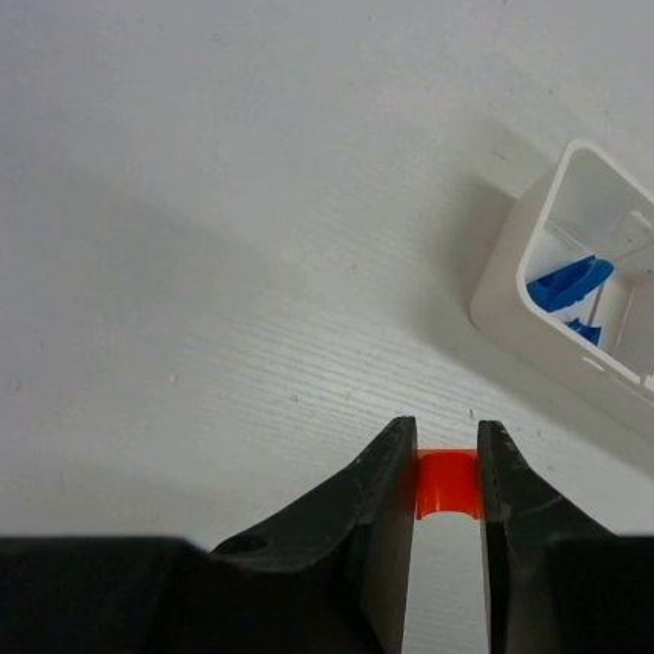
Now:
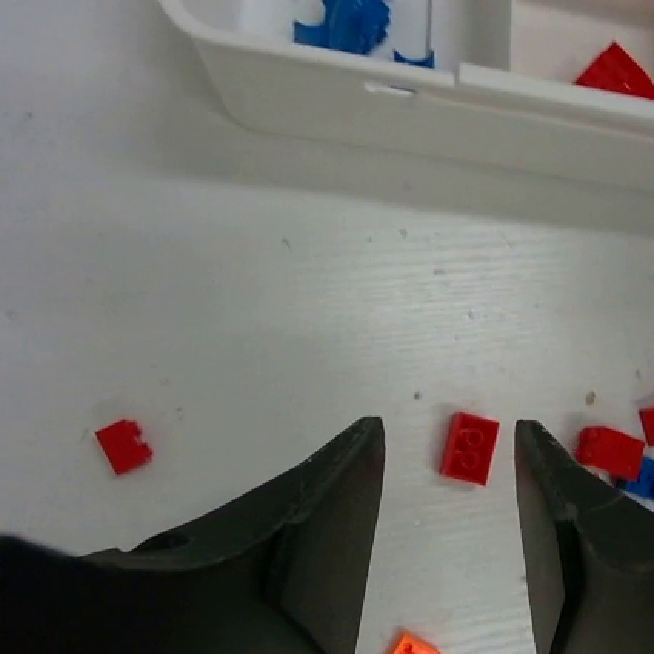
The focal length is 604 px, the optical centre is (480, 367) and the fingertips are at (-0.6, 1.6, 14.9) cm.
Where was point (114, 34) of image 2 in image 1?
[418, 235]
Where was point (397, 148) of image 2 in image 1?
[555, 377]
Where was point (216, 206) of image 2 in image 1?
[439, 371]
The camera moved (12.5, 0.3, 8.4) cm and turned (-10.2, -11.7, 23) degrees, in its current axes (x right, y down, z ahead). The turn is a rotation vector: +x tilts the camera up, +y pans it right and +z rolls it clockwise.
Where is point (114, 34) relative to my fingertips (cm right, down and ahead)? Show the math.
Same point in image 1: (418, 235)
Lens distortion: small
Corrected for the turn = (418, 235) rotated by (10.2, 11.7, -23) degrees = (468, 133)
Disparity in x = 468 - 114 = 354 px
Pixels from centre = 468 - 480 = -12 px
Depth = (focal length * move right - pixels from centre * move ahead) / disparity = (604 * 12.5 - (-12) * 8.4) / 354 = (7550 - (-100.8)) / 354 = 7650.8 / 354 = 21.6 cm
Right of the camera: about -13.3 cm
Down from the camera: about -12.1 cm
From the fingertips = (right, down, depth) - fingertips = (-13.3, -12.1, 21.6) - (-0.6, 1.6, 14.9) = (-12.7, -13.7, 6.7) cm
Between the fingers? no
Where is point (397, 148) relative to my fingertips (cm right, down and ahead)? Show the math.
Same point in image 1: (555, 377)
Lens distortion: small
Corrected for the turn = (555, 377) rotated by (10.2, 11.7, -23) degrees = (660, 211)
Disparity in x = 660 - 397 = 263 px
Pixels from centre = 660 - 480 = 180 px
Depth = (focal length * move right - pixels from centre * move ahead) / disparity = (604 * 12.5 - 180 * 8.4) / 263 = (7550 - 1512) / 263 = 6038 / 263 = 23.0 cm
Right of the camera = (x - centre x) * depth / focal length = (397 - 480) * 23.0 / 604 = -3.2 cm
Down from the camera = (y - centre y) * depth / focal length = (148 - 367) * 23.0 / 604 = -8.3 cm
From the fingertips = (right, down, depth) - fingertips = (-3.2, -8.3, 23.0) - (-0.6, 1.6, 14.9) = (-2.6, -9.9, 8.1) cm
Between the fingers? no
